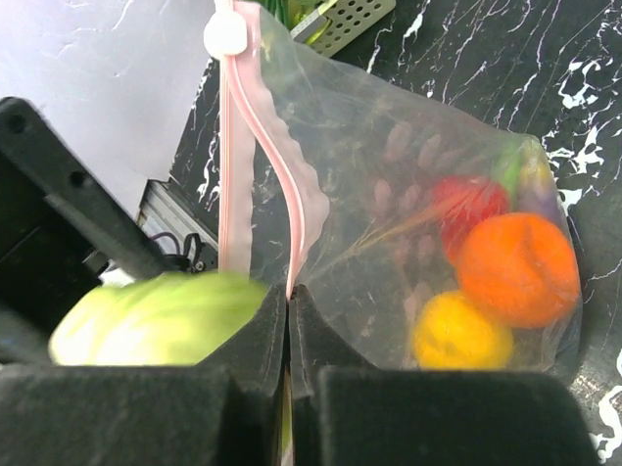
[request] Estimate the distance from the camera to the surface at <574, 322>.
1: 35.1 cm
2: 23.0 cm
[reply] 1: 35.1 cm
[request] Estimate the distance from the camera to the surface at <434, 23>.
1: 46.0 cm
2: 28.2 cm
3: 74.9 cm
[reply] 1: 46.0 cm
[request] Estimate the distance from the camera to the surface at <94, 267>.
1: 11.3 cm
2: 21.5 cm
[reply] 2: 21.5 cm
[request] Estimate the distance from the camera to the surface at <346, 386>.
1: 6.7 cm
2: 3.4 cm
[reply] 2: 3.4 cm
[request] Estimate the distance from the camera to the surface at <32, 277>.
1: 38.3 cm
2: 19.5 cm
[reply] 2: 19.5 cm
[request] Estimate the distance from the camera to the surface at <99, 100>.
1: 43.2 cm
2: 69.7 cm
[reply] 2: 69.7 cm
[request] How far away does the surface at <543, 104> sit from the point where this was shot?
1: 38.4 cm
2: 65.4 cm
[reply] 1: 38.4 cm
